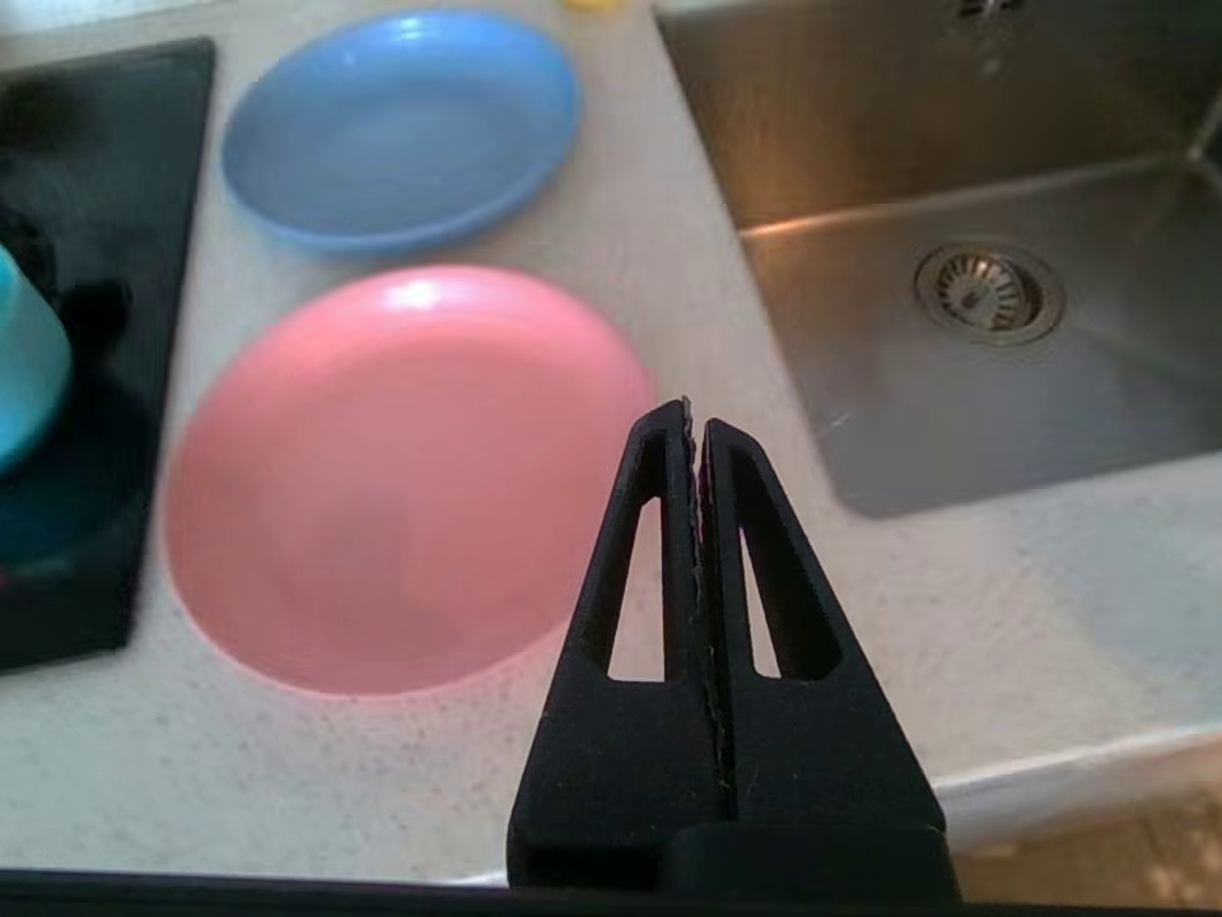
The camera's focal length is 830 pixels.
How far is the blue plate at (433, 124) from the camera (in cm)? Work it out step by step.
True span ≈ 18.9 cm
Edges: (225, 175), (579, 90)
Span in the image = √((579 - 225)² + (175 - 90)²) = 364 px
Distance = focal length · true span / span in the image = 830 · 18.9 / 364 = 43.1 cm
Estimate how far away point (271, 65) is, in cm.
53.2
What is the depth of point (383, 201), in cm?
43.6
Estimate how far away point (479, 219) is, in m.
0.401
